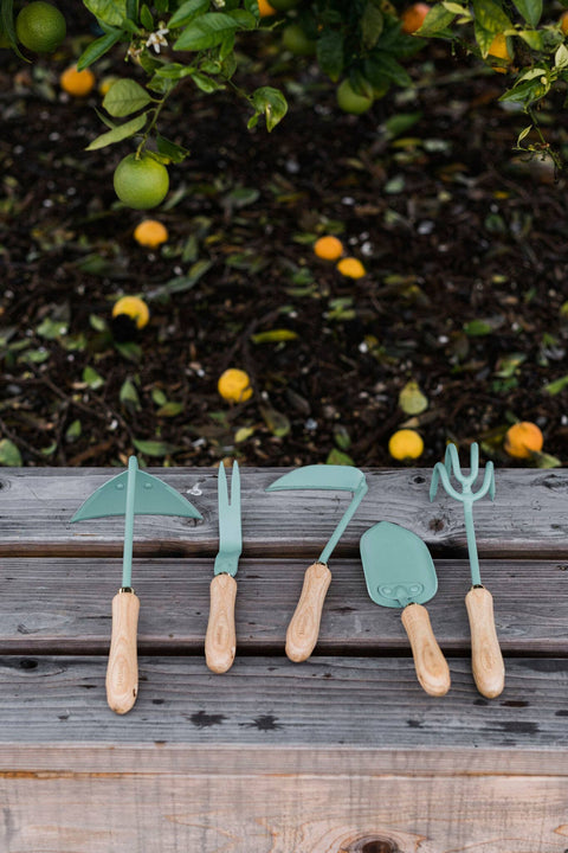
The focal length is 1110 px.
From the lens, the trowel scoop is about 113 centimetres away.
